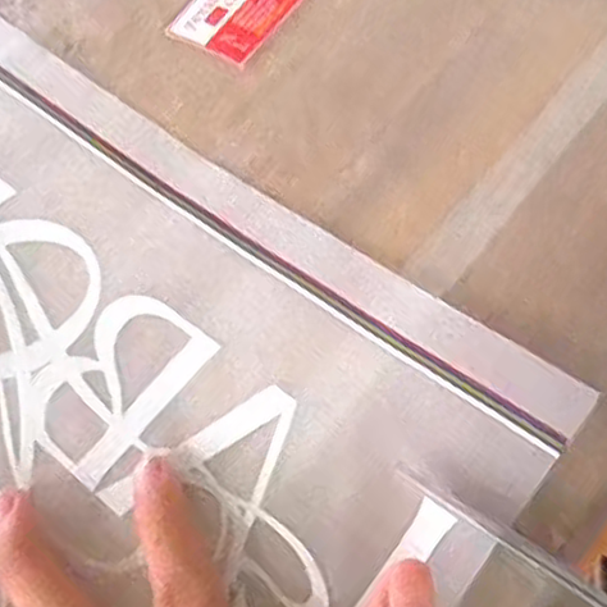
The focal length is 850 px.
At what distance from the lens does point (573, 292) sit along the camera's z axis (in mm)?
269

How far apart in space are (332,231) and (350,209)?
0.037ft

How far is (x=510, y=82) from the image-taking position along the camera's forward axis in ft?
1.036

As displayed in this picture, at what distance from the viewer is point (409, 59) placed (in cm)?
32.8

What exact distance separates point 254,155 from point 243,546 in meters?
0.138

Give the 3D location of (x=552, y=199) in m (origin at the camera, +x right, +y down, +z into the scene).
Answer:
(0.086, -0.036, 0.289)

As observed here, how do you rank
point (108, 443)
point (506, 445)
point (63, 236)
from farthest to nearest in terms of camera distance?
1. point (63, 236)
2. point (108, 443)
3. point (506, 445)

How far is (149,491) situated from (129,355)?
0.049m

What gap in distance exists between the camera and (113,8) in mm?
352

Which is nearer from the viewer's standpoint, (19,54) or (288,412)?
(288,412)

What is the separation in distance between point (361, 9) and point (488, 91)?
67mm

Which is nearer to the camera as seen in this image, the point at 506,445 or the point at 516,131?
the point at 506,445

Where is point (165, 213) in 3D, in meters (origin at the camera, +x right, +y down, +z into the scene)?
(-0.049, -0.032, 0.303)

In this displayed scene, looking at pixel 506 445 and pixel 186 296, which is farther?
pixel 186 296

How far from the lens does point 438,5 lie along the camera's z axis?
340 millimetres

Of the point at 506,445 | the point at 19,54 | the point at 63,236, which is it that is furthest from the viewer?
the point at 19,54

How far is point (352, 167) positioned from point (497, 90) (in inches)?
2.59

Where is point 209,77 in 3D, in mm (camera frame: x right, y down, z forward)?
(-37, -89, 330)

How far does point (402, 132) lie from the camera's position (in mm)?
310

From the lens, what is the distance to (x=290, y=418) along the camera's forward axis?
0.261m

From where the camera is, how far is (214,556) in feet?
0.806

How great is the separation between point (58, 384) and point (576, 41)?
229mm

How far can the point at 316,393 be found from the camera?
0.263 meters
